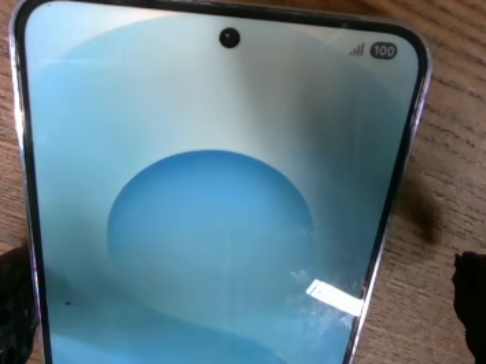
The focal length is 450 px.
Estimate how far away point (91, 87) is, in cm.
7.9
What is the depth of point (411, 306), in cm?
10.9
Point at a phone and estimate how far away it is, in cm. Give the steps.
Position in the image: (218, 114)
Edges: (26, 174), (401, 174)
Size in pixels = 401 - 26 = 375 px
Actual size: about 7.4 cm
Distance = focal length * actual size / size in pixels = 450 * 7.4 / 375 = 8.9 cm
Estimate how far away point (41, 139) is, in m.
0.082
